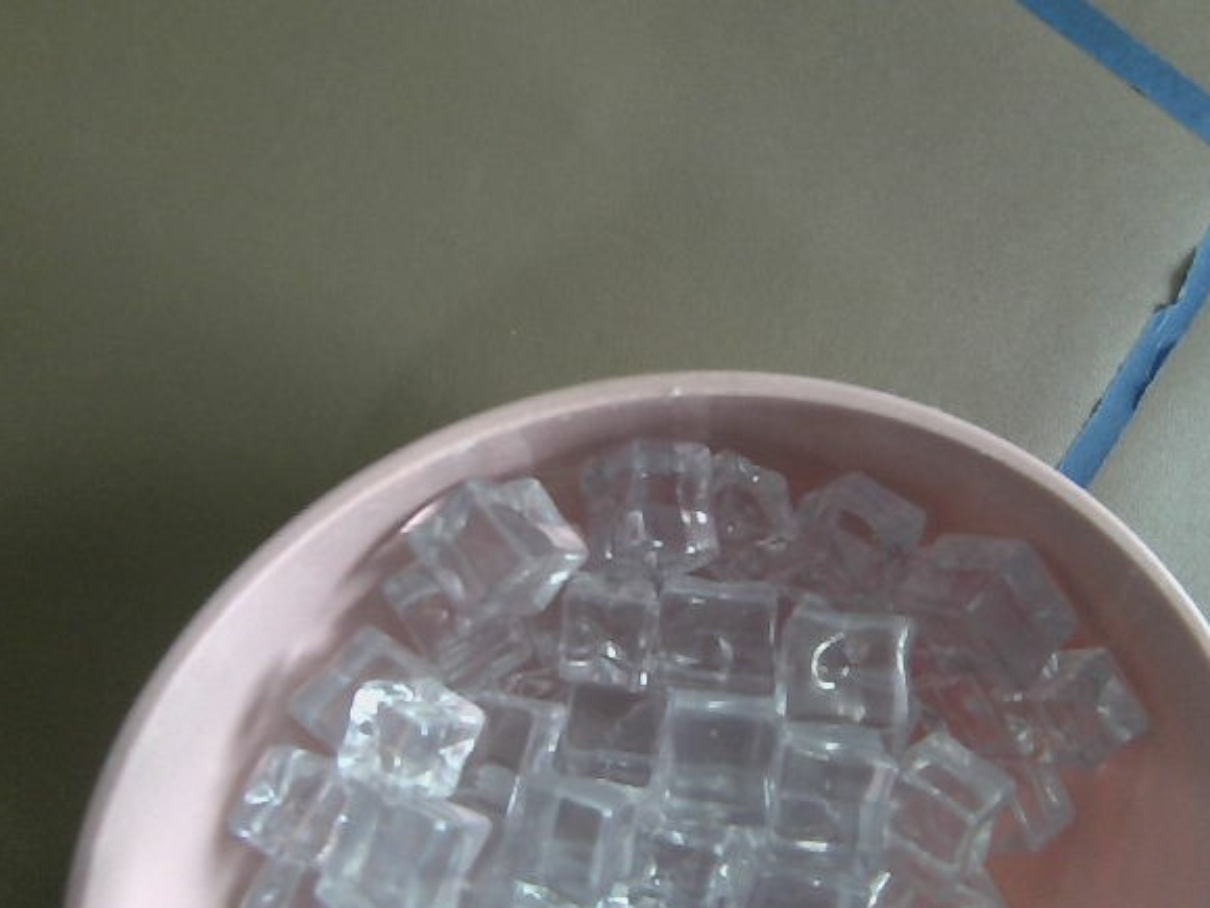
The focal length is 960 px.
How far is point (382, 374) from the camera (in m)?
0.237
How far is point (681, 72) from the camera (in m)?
0.235
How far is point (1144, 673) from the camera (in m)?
0.178
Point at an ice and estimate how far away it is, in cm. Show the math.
Pixel: (716, 625)
Opposite edges: (657, 630), (773, 640)
Apparent size = sqrt((773 - 657)^2 + (640 - 630)^2) = 116 px
Actual size: about 2.4 cm
Depth = focal length * actual size / apparent size = 960 * 2.4 / 116 = 19.9 cm
